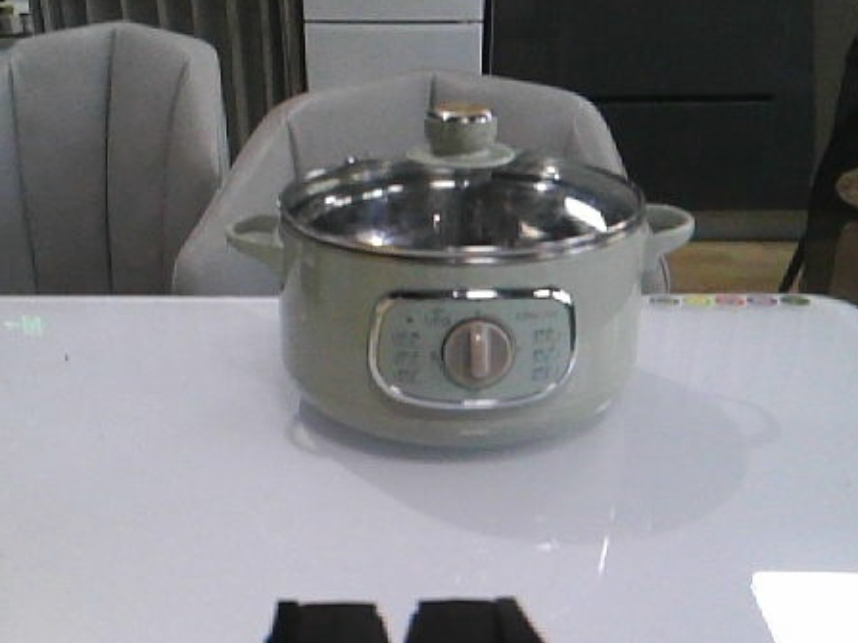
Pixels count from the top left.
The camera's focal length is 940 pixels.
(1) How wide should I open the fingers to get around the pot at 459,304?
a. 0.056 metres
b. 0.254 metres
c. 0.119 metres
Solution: b
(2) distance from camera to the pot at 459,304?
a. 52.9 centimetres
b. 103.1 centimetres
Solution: a
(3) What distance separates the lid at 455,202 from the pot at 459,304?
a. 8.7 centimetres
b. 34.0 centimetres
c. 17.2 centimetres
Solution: a
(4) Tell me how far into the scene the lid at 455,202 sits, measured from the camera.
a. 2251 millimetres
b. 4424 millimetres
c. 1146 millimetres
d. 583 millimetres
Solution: d
